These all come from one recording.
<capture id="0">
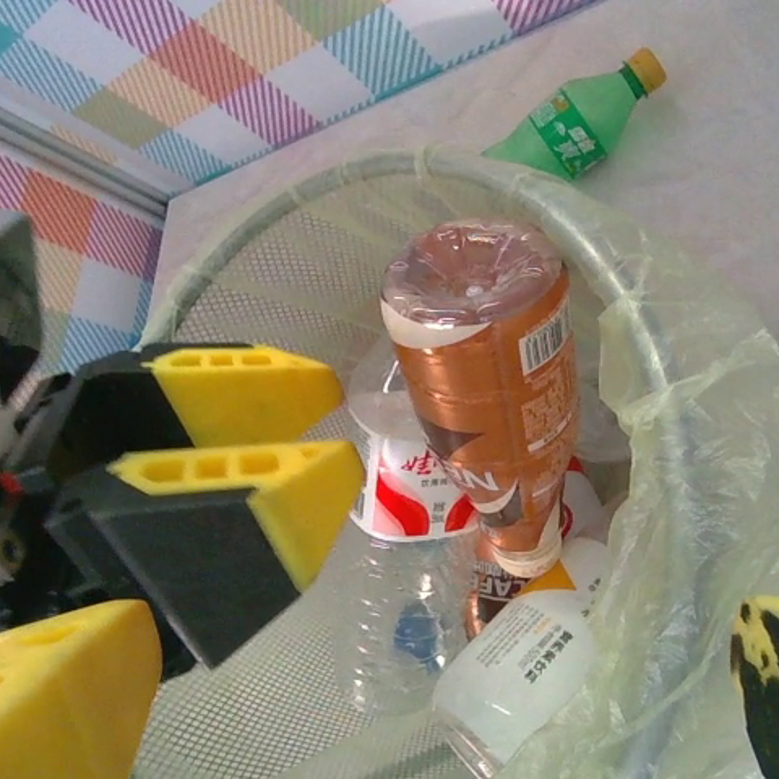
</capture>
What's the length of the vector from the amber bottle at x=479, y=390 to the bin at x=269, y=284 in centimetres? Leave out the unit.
14.3
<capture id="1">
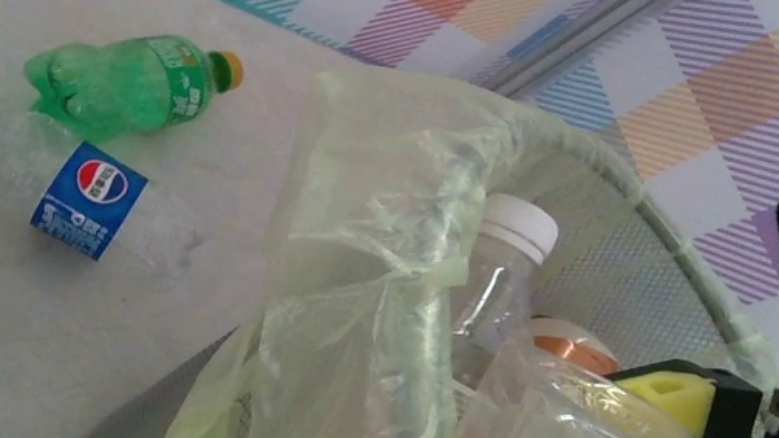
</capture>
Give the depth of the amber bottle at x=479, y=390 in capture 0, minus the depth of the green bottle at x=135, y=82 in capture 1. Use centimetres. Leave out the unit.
-19.5
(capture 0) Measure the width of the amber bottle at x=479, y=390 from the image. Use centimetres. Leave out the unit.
5.3
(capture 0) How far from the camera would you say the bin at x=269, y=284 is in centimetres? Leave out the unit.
29.0
